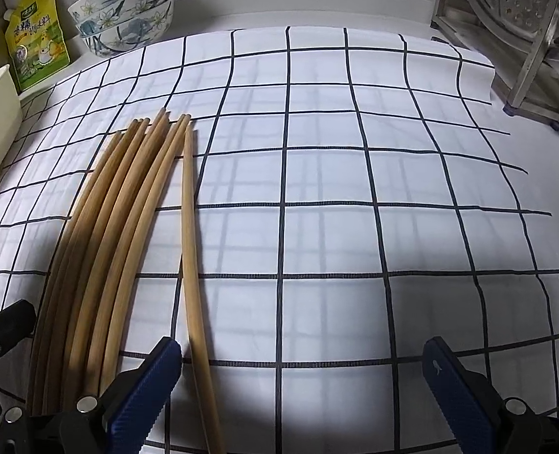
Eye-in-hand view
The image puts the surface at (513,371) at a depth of 0.096 metres.
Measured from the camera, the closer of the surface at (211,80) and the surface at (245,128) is the surface at (245,128).
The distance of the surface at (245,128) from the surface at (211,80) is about 0.078 metres.
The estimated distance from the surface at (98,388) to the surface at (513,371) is 0.194 metres.
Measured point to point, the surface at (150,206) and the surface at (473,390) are 0.166 metres apart.
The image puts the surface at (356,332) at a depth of 0.115 metres.
